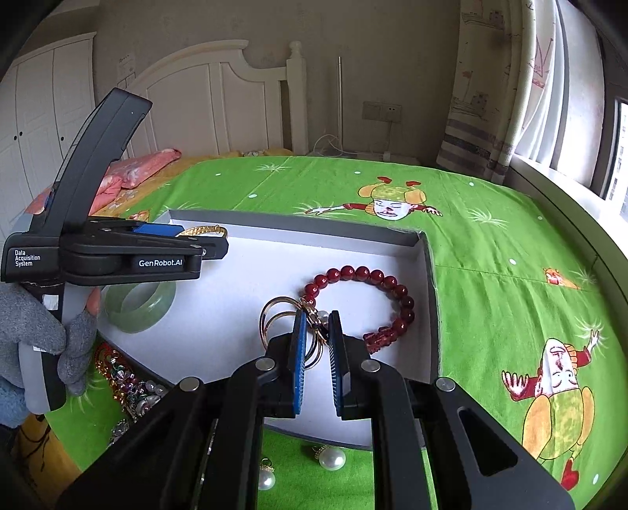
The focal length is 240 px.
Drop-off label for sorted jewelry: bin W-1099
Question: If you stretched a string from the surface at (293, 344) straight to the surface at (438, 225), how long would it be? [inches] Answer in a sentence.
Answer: As the crow flies, the surface at (293, 344) to the surface at (438, 225) is 9.6 inches.

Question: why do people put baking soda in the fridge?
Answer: It helps absorb and neutralize food odors.

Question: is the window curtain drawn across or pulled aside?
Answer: Pulled aside

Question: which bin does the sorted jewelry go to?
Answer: Sorted jewelry goes to bin W-1099.

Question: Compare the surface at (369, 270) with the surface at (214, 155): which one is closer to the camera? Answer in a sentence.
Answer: Comparing the surface at (369, 270) with the surface at (214, 155), the nearer to the camera is the surface at (369, 270).

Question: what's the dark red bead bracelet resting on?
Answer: The dark red bead bracelet is in the shallow white tray with the grey rim.

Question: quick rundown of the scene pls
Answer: A bedroom with a bed covered in a bright green cartoon-print sheet, next to a window. Jewelry is spread in and around a shallow tray on the bed. Black gripper jaws reach in from the bottom, and a gloved hand holds another gripper device on the left.

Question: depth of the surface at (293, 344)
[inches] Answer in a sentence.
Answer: From the viewpoint of this photo, the surface at (293, 344) is 3.4 inches away.

